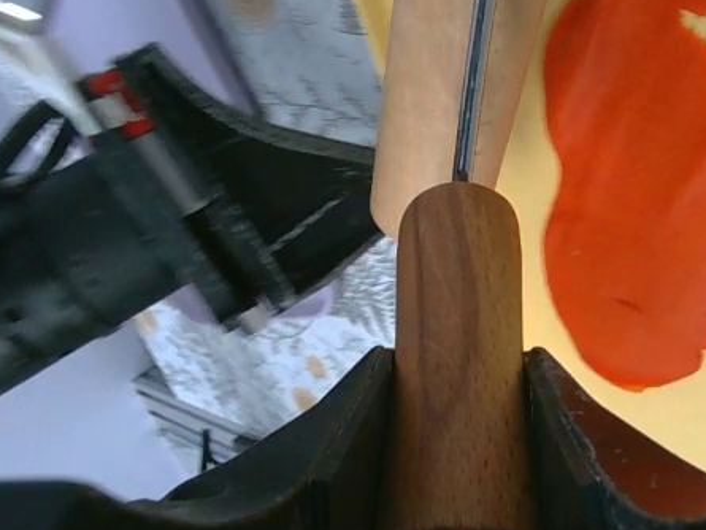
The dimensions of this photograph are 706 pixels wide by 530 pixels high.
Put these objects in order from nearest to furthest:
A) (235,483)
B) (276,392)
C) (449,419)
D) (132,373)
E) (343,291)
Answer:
(235,483)
(449,419)
(343,291)
(276,392)
(132,373)

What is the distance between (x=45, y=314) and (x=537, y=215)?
0.587 ft

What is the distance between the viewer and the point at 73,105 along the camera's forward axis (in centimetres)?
21.9

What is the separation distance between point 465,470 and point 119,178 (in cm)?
16.0

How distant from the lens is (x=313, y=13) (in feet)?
0.998

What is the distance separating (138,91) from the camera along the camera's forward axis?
223 mm

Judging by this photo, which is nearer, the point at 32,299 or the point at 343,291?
the point at 32,299

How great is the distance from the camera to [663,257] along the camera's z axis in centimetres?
23.1

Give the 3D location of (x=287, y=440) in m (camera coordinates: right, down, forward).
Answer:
(-0.008, 0.024, 0.095)

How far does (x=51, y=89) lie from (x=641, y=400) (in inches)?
9.55

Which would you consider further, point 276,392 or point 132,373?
point 132,373

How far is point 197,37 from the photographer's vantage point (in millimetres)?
359

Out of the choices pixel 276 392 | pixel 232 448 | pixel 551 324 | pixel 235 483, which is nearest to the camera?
pixel 235 483

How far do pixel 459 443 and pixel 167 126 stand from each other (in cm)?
15.7

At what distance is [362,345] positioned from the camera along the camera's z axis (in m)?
0.420

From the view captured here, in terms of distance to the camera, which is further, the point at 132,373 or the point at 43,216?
the point at 132,373

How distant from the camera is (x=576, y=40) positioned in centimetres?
21.6

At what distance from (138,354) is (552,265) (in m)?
0.643

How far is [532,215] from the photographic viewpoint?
0.269 m

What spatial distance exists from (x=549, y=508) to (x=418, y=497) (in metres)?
0.032

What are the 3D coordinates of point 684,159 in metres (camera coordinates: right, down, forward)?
(0.107, -0.034, 0.208)

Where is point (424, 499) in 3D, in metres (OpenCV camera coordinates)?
(0.011, 0.036, 0.104)

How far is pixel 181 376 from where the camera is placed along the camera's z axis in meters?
0.689
